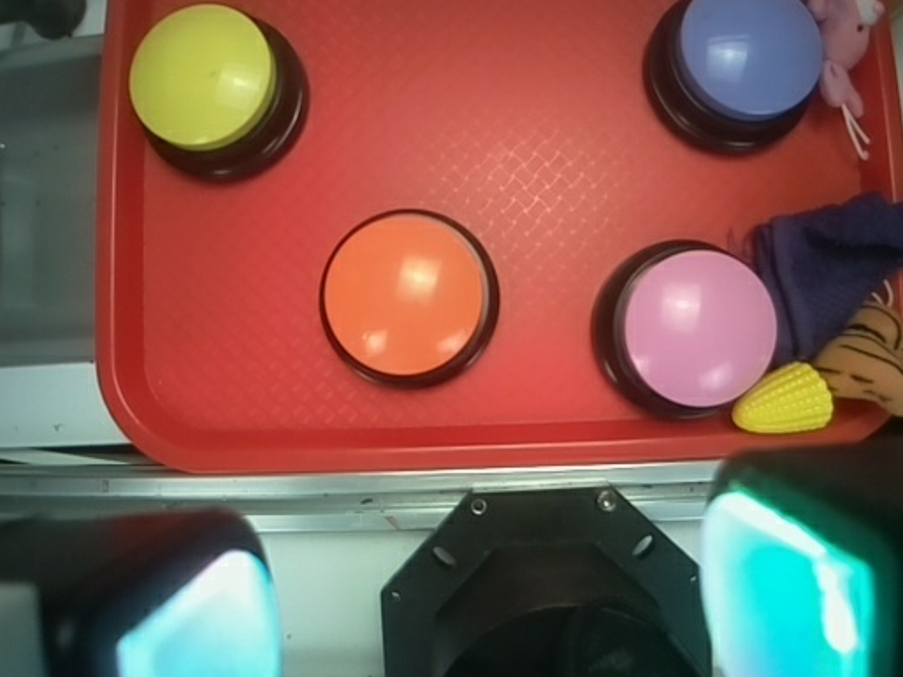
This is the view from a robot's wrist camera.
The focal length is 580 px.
Q1. Would you say the orange button near (408, 292) is wider than 5 cm? True or false?
A1. True

